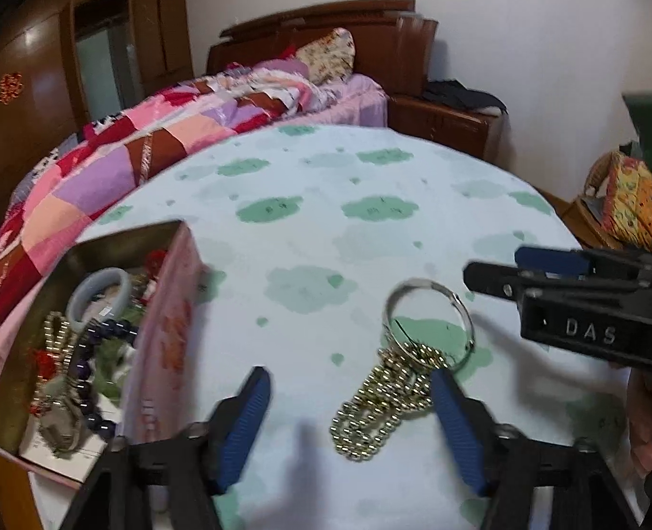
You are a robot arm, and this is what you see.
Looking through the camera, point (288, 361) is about 16.6 centimetres away.
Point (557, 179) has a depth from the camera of 123.8 centimetres.
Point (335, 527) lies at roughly 9.2 centimetres from the camera.
